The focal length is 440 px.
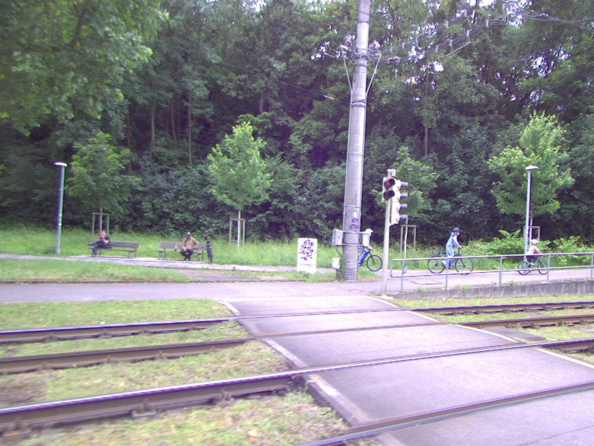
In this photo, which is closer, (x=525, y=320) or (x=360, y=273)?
(x=525, y=320)

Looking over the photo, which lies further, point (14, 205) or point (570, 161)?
point (14, 205)

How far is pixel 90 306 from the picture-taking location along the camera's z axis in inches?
314

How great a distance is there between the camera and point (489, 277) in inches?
560

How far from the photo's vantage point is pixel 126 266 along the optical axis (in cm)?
1277

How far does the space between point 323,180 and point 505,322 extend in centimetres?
2364

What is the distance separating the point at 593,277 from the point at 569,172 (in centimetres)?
998

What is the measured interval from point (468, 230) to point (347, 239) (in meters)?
14.7

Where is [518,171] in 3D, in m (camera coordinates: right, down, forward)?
(10.58, -2.37, 20.42)

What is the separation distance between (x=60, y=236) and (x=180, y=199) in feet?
31.5

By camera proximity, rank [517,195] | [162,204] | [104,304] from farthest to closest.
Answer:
[162,204] > [517,195] > [104,304]

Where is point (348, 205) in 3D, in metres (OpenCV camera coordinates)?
(1.71, -0.54, 14.21)

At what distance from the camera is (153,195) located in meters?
32.0

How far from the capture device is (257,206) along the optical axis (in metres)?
33.0

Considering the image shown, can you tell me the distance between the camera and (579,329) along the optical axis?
807 cm

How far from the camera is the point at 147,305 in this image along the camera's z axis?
27.0 feet

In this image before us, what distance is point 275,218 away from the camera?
30.4 meters

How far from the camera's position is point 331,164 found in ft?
99.5

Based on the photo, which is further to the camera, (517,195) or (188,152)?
(188,152)

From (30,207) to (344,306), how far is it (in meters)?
31.4

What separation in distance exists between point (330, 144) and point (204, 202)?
10.3m

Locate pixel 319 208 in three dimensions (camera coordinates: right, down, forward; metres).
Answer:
(1.58, -0.92, 30.04)

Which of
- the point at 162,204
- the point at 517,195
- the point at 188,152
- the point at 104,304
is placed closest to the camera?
the point at 104,304
